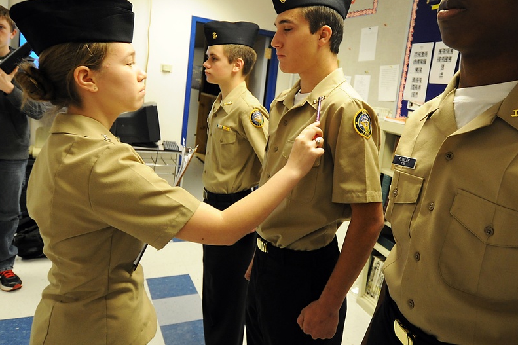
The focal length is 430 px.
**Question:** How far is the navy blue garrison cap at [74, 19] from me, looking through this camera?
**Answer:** Approximately 1.048 metres.

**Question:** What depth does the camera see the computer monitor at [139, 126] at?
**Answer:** Roughly 3.102 metres.

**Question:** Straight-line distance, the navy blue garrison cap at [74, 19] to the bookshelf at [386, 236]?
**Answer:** Roughly 1.774 metres in a straight line.

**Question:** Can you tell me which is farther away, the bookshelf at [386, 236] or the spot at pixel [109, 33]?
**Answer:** My answer is the bookshelf at [386, 236].

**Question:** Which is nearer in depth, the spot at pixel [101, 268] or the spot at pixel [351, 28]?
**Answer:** Going with the spot at pixel [101, 268].

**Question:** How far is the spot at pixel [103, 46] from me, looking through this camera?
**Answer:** I'd say 1.071 metres.

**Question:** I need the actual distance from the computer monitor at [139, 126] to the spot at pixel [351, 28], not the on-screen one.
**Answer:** About 1.717 metres, straight-line.

